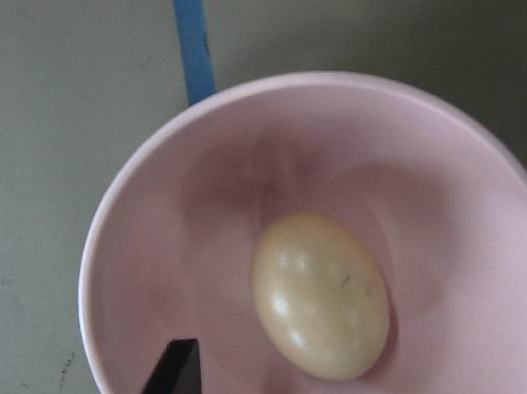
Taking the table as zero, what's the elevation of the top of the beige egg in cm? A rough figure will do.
Its top is 3 cm up.

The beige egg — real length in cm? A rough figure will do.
6 cm or so.

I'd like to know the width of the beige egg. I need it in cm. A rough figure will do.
Approximately 4 cm.

